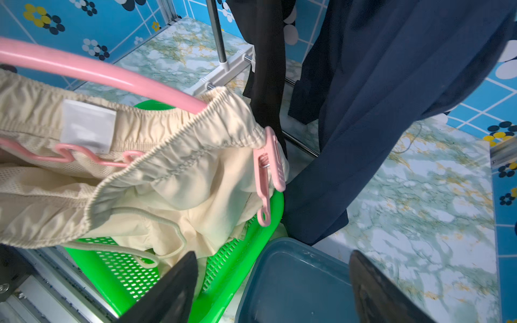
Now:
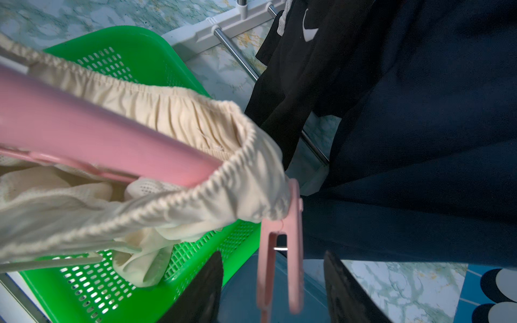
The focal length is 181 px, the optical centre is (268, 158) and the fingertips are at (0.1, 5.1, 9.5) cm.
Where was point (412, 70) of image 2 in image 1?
[345, 59]
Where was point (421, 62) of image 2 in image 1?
[347, 52]
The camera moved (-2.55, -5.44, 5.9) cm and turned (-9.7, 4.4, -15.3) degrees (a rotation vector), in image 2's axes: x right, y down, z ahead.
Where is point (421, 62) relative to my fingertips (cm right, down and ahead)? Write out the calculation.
Match in image 1: (347, 52)
Lens distortion: small, but non-square pixels can throw off triangulation
Depth ≈ 19.2 cm
Right of the camera ≈ 16.2 cm
Down from the camera ≈ -9.5 cm
From the fingertips = (right, down, depth) - fingertips = (16.2, -9.5, 19.2) - (0.1, 5.1, 9.5) = (16.1, -14.6, 9.7) cm
If I closed now, would that point be between the fingertips? no
